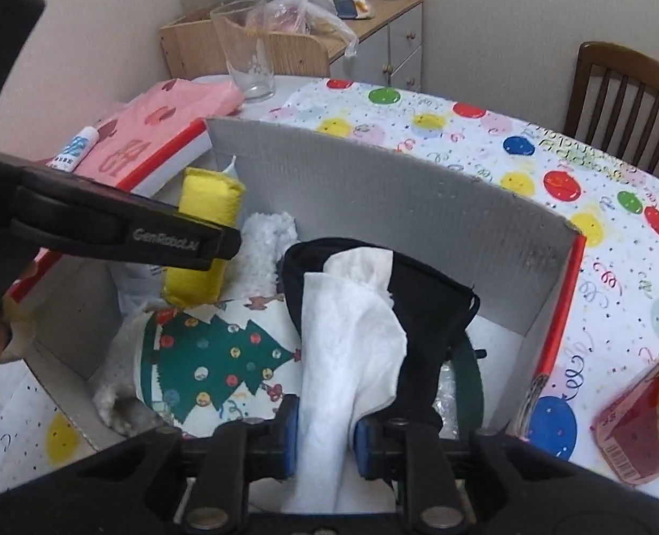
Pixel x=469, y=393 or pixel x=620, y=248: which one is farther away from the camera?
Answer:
Pixel x=620, y=248, I'd say.
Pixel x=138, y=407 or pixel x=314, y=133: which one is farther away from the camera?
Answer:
Pixel x=314, y=133, I'd say.
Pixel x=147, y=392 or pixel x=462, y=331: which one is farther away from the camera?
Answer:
Pixel x=462, y=331, I'd say.
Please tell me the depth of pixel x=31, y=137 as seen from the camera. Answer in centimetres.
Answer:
Somewhere near 45.9 cm.
